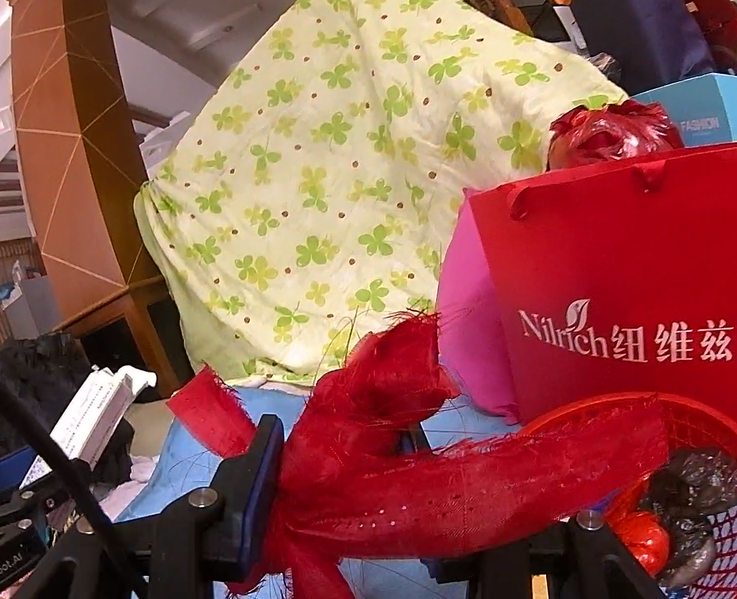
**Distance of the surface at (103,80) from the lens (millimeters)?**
1089 millimeters

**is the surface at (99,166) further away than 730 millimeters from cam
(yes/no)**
yes

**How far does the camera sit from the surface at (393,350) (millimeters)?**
105 millimeters

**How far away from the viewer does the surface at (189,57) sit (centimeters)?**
268.0 centimeters

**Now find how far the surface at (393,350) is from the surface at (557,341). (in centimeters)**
32.7 centimeters

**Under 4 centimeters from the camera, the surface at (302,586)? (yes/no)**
no

